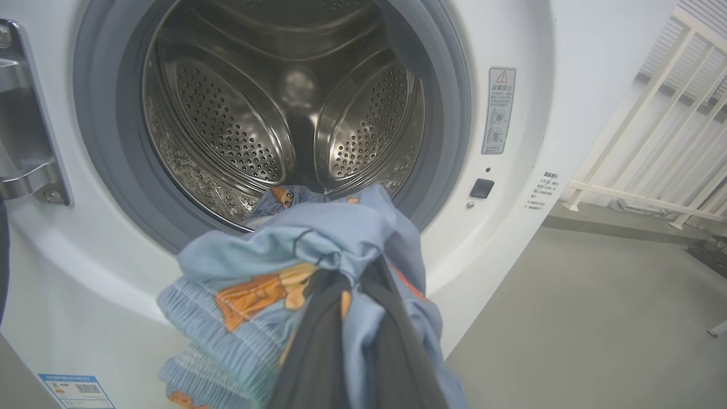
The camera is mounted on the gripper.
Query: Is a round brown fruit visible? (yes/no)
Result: no
Query: Please estimate how far point (x=59, y=174) lies from the steel drum at (x=283, y=113). (Unit: cm) Digits only.
Result: 39.0
Query: Could you estimate how far point (x=315, y=91) is from the camera, in cm? Digits only.
Result: 53.6
